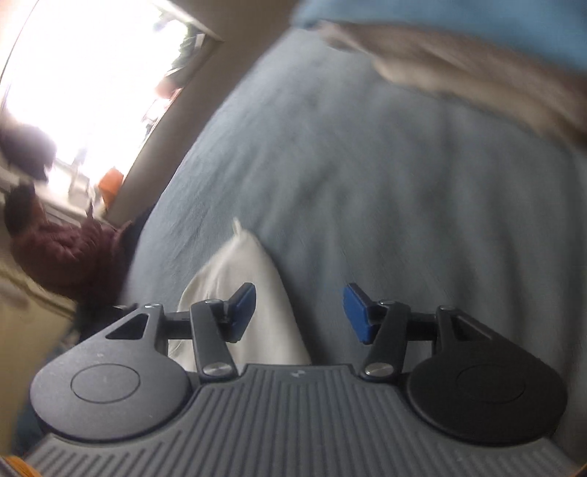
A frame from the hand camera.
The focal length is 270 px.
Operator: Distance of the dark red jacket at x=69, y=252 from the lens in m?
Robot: About 0.782 meters
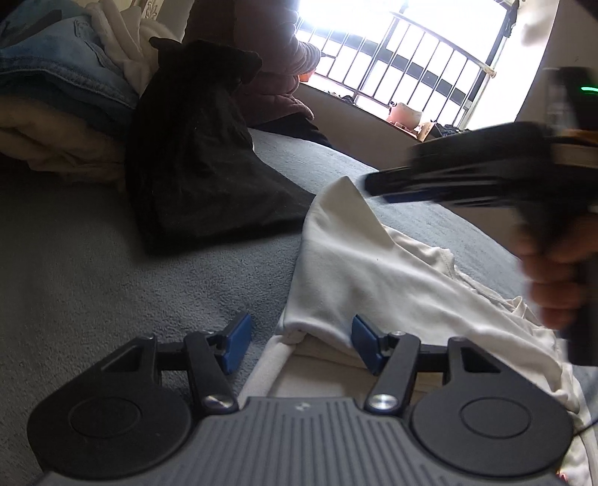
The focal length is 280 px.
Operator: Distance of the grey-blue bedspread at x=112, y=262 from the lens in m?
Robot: About 0.142 meters
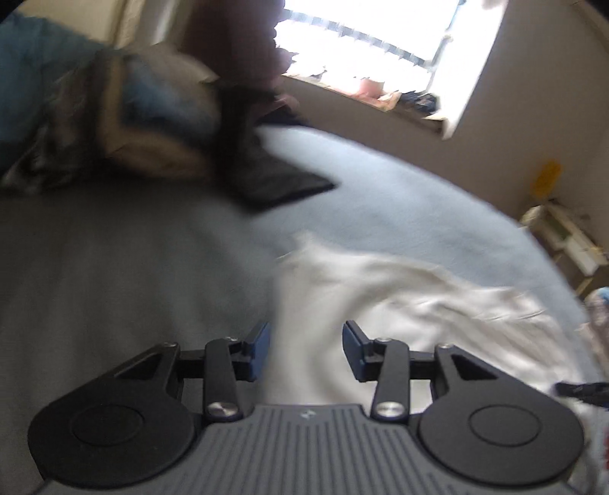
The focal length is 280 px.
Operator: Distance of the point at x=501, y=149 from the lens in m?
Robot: About 1.378 meters
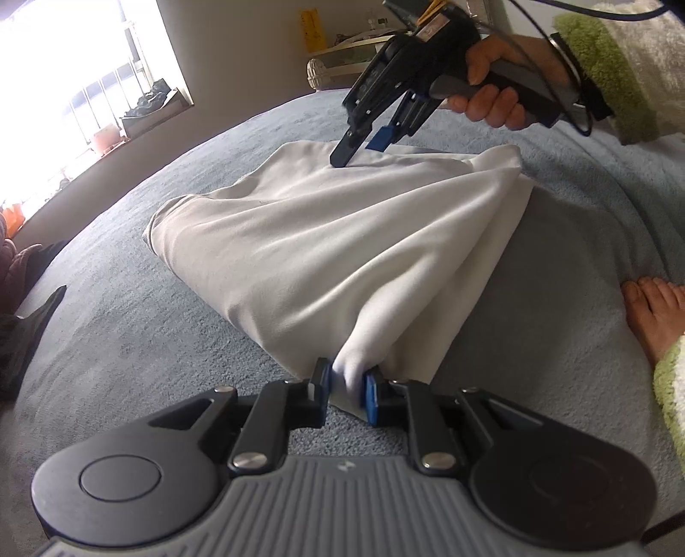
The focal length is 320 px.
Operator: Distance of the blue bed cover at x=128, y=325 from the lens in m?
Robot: About 0.252 meters
